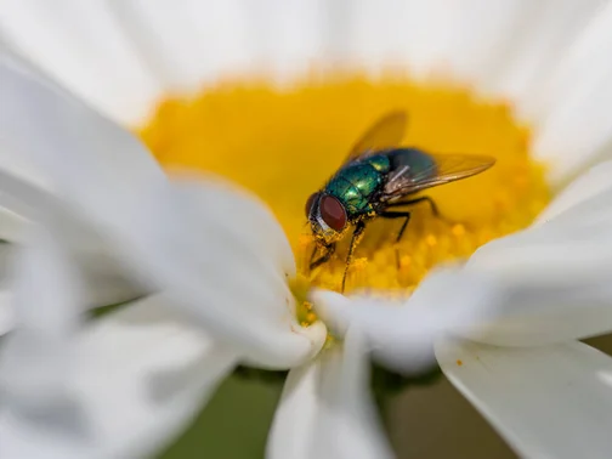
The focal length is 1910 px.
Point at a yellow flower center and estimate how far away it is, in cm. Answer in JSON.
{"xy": [319, 146], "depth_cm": 10.2}
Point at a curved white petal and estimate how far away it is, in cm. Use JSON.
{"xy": [234, 272], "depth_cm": 7.2}
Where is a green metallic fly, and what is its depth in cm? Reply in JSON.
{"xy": [379, 185], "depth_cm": 9.2}
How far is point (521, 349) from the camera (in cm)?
7.8
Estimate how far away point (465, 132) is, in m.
0.102
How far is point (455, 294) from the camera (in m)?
0.068
